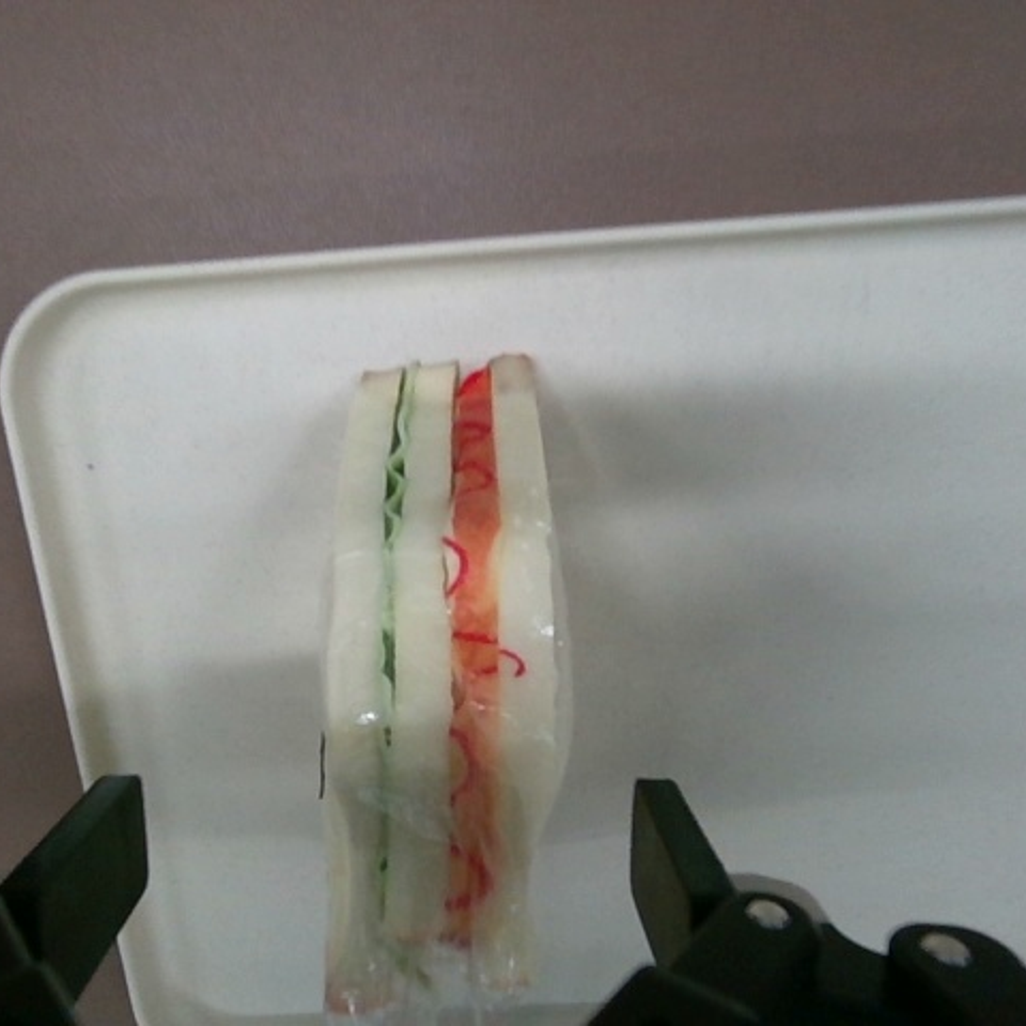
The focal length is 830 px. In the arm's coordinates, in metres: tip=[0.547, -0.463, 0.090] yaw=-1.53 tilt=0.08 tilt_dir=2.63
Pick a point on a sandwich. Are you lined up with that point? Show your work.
Sandwich: at (447, 708)
Where the gripper would land: (395, 789)
Gap right in the image: about 0.010 m
Gap up in the image: about 0.016 m
Image right, in the arm's axes = (cos(yaw), sin(yaw)) = (cos(-1.53), sin(-1.53)) = (0.041, -0.999)
Image up, in the arm's axes = (-sin(yaw), cos(yaw)) = (0.999, 0.041)
Move = gap right * image right + gap up * image up = 0.010 * (0.041, -0.999) + 0.016 * (0.999, 0.041) = (0.016, -0.009) m
New position = tip + move = (0.547, -0.463) + (0.016, -0.009) = (0.563, -0.472) m
Length of the move = sqrt(0.016^2 + (-0.009)^2) = 0.018 m
Lined up (within 0.02 m)? 0.018 < 0.02, so yes
